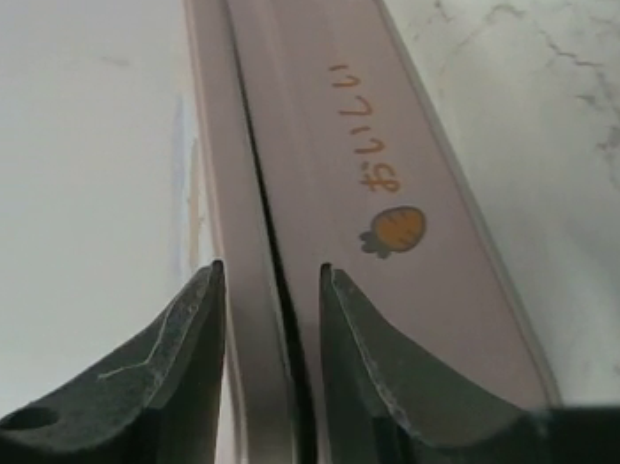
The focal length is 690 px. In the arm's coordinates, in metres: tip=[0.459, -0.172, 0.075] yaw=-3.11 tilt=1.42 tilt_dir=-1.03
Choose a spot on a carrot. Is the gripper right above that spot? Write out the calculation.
Carrot: at (399, 229)
Where the gripper would land: (528, 283)
Offset right in the picture ≈ -0.017 m
Offset up in the picture ≈ 0.015 m
Picture right, in the arm's axes = (cos(yaw), sin(yaw)) = (cos(-3.11), sin(-3.11)) = (-1.000, -0.032)
Picture up, in the arm's axes = (-sin(yaw), cos(yaw)) = (0.032, -1.000)
Move = offset right × picture right + offset up × picture up = -0.017 × (-1.000, -0.032) + 0.015 × (0.032, -1.000) = (0.017, -0.014) m
Goal = tip + move = (0.459, -0.172) + (0.017, -0.014) = (0.476, -0.186) m
Length of the move = √(0.017² + (-0.014)²) = 0.022 m
Lined up (within 0.02 m)? 0.022 ≥ 0.02, so no
